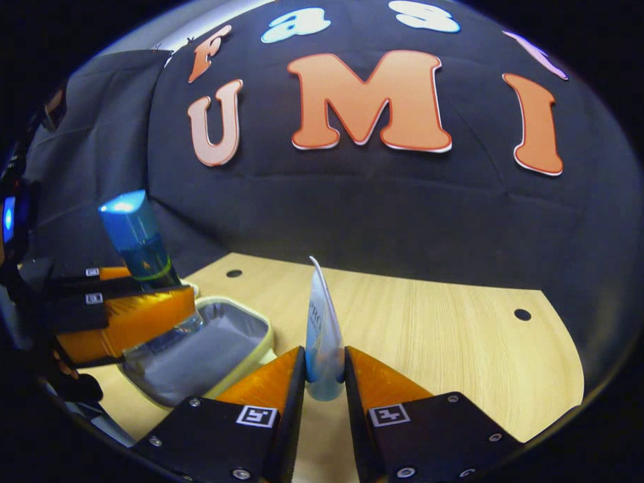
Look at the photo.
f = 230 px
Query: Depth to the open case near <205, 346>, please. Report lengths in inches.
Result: 14.6 inches
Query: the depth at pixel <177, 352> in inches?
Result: 13.1 inches
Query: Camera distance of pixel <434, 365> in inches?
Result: 12.5 inches
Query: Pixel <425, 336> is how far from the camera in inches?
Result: 15.6 inches
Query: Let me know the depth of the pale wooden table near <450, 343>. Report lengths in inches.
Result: 14.3 inches
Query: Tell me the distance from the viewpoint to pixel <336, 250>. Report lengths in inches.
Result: 25.7 inches
